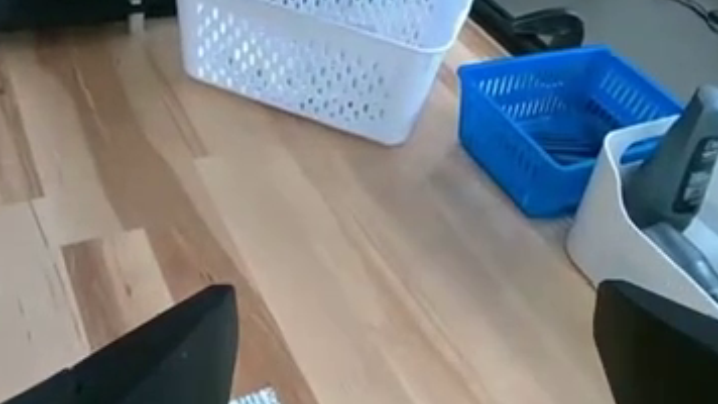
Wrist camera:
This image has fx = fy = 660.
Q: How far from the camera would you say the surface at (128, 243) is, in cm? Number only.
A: 36.0
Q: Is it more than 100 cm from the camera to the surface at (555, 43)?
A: No
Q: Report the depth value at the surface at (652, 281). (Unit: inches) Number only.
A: 14.2
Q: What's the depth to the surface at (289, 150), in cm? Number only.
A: 44.3
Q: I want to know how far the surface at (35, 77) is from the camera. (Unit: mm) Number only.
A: 446
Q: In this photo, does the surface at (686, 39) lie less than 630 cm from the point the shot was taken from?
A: Yes
